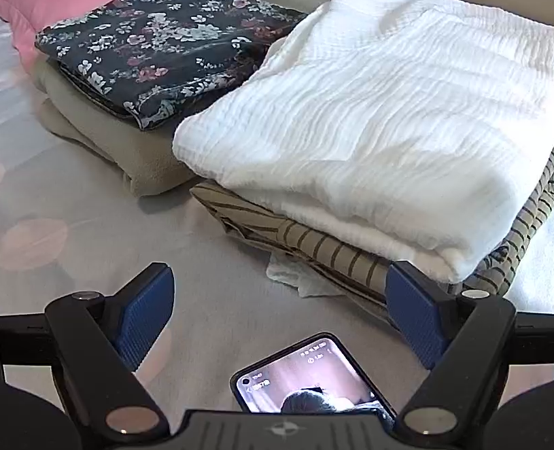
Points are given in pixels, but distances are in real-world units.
distance between the spot at column 550, row 347 and the spot at column 300, row 342	236mm
range to the spot at column 424, row 24	399mm
the spot at column 58, row 234 range from camera	410mm
the spot at column 119, row 253 camera range	391mm
distance camera to the spot at column 300, row 342	317mm
